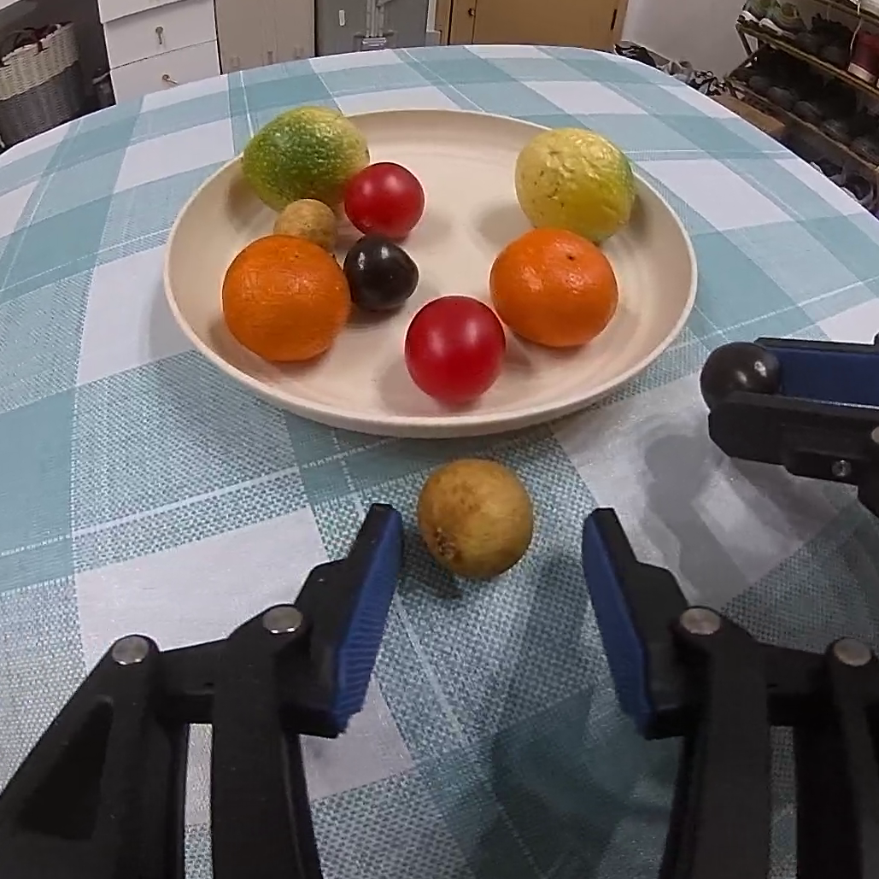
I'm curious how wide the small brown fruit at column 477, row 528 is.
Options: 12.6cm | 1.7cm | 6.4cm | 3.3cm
3.3cm
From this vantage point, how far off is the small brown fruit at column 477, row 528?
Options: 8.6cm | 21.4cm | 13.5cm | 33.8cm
13.5cm
